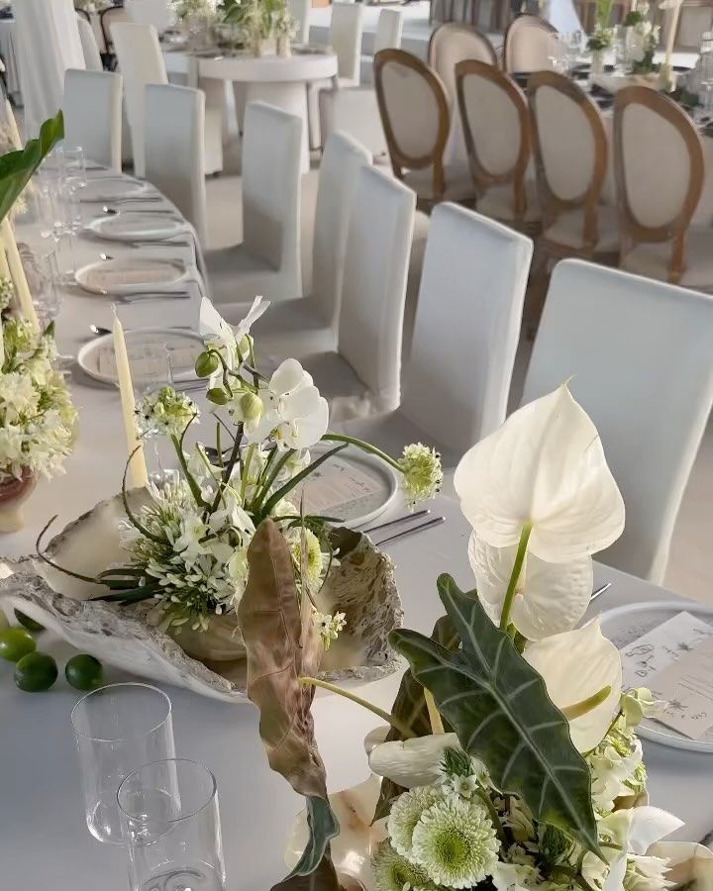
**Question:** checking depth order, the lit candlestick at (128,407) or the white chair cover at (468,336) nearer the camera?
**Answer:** The lit candlestick

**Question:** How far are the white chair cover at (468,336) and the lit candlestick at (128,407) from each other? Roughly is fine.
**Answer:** 4 feet

